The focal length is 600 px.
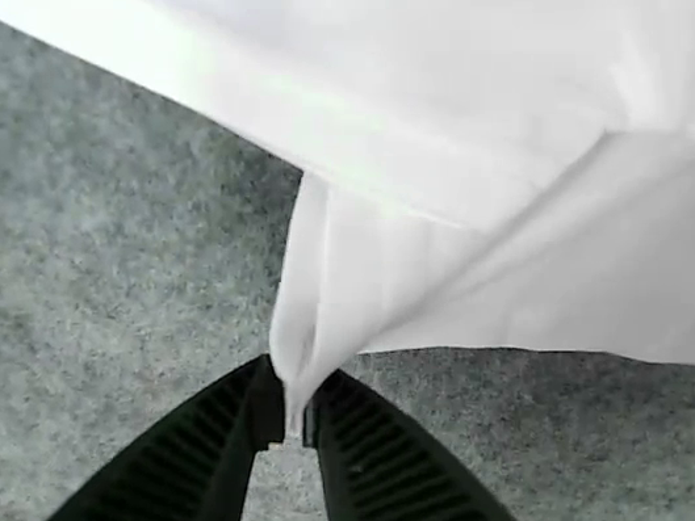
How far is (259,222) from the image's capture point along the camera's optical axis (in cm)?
13.9

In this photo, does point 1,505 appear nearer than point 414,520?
No

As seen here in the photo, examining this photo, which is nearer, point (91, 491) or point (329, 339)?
point (91, 491)

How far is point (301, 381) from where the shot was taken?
12.6 centimetres

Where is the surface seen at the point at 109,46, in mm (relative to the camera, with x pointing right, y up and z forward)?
(-50, 45, 124)

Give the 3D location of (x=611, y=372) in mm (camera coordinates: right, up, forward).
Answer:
(65, -28, 152)

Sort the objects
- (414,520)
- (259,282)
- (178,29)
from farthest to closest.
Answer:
(259,282) > (178,29) > (414,520)

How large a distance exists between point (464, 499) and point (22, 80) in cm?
12.2

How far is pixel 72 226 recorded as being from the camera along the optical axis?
140 millimetres

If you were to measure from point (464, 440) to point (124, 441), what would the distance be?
0.304 feet

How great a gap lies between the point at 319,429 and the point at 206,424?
21 millimetres

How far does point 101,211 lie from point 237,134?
0.126 feet

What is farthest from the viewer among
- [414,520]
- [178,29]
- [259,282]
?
[259,282]

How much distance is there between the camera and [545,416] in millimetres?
159

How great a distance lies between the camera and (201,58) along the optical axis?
0.123m

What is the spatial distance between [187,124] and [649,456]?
0.145 m

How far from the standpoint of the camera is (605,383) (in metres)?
0.155

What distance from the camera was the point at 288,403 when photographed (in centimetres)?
12.5

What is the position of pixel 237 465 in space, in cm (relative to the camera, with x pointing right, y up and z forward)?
(-2.0, -3.6, 10.4)

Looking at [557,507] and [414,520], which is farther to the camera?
[557,507]

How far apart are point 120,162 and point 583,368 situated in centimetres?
12.2

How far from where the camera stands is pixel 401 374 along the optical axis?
150mm

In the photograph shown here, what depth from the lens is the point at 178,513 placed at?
3.36 inches
